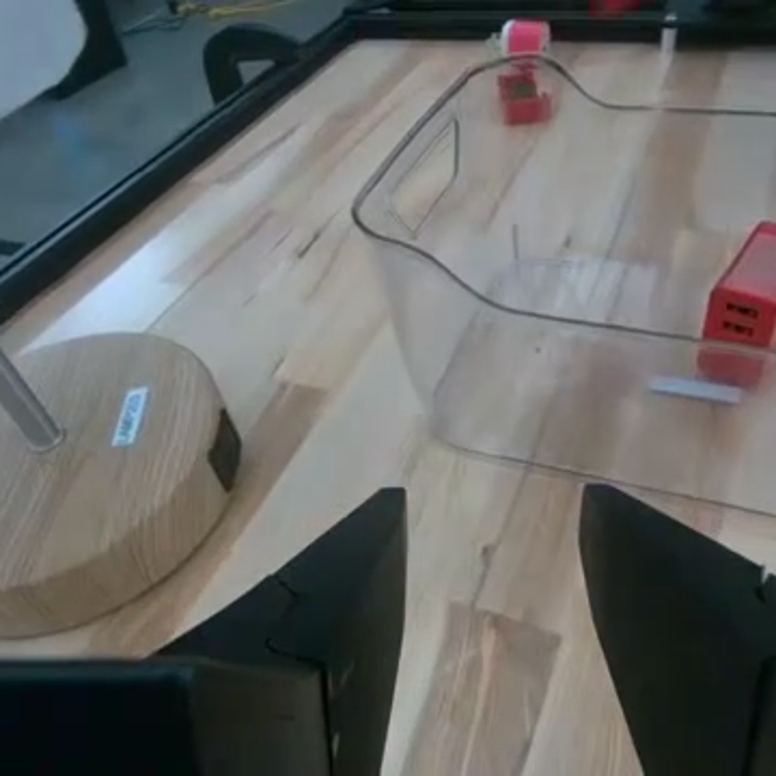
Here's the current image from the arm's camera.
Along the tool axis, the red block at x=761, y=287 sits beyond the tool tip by 7.4in.
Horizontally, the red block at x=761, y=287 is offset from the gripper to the right.
